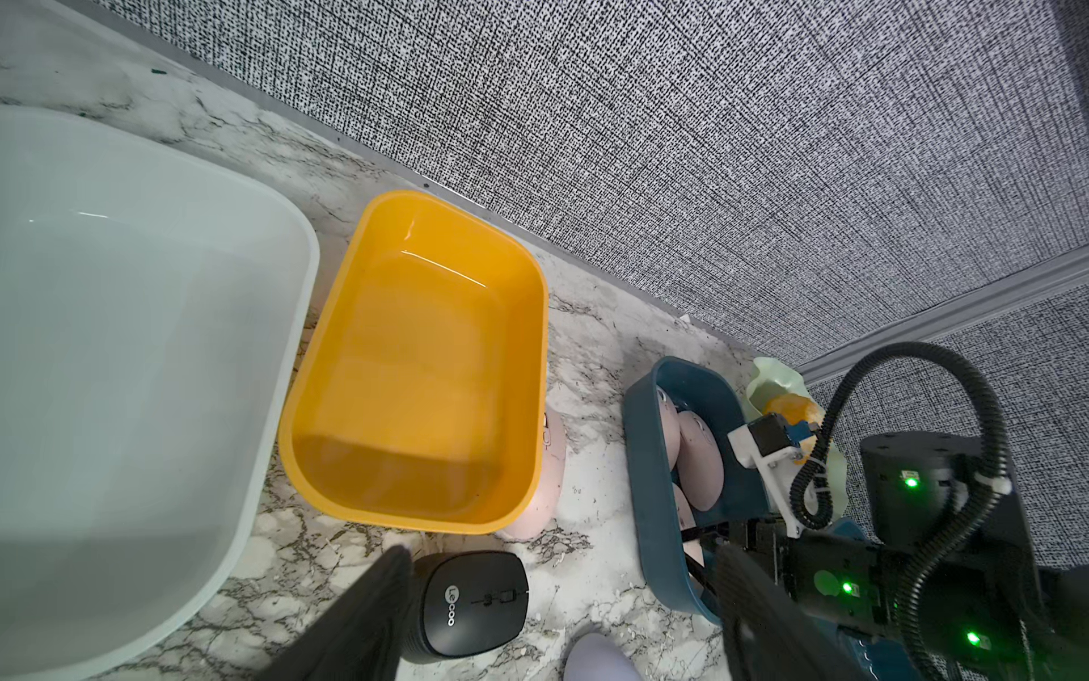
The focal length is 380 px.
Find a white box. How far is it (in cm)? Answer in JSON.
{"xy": [147, 353], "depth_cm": 22.8}
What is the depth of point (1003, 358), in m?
0.574
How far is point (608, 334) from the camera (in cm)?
48.0
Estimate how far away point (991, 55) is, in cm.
35.2
